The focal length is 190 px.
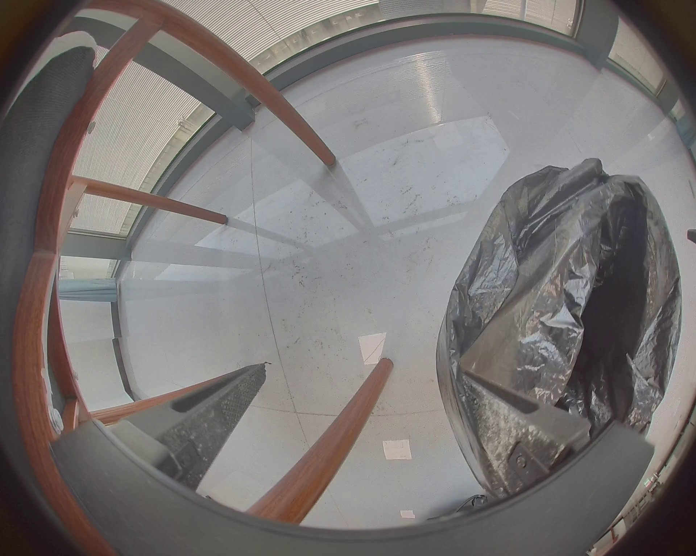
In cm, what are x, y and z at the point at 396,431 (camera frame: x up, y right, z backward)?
(-30.8, 10.0, -31.1)

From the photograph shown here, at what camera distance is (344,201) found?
354 millimetres

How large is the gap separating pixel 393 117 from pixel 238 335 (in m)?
0.640

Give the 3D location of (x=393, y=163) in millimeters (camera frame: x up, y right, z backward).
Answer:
(222, 89, -323)

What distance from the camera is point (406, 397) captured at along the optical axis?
1.013 feet

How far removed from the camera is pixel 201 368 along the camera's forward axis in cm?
51.9

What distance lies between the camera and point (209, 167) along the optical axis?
1.723ft

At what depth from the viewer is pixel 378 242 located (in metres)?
0.332

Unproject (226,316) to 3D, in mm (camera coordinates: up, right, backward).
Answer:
(-103, -334, -463)

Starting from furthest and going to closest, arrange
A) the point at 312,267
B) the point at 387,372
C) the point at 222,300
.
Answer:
the point at 222,300 > the point at 312,267 > the point at 387,372

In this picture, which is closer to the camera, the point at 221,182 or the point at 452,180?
the point at 452,180

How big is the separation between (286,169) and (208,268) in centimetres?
36.9

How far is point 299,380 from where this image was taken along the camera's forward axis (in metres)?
0.383

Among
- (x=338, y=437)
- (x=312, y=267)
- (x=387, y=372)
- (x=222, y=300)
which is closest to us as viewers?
(x=338, y=437)

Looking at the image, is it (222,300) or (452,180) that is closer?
(452,180)

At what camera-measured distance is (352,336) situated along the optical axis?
0.345 metres

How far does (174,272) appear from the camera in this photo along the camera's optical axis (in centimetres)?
58.5

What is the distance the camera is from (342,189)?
35.6 cm

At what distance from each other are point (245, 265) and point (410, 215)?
15.53 inches

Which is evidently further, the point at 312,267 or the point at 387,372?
the point at 312,267

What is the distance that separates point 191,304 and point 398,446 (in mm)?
729

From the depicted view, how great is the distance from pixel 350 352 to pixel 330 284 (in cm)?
13.6

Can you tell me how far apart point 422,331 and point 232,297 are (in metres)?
0.458
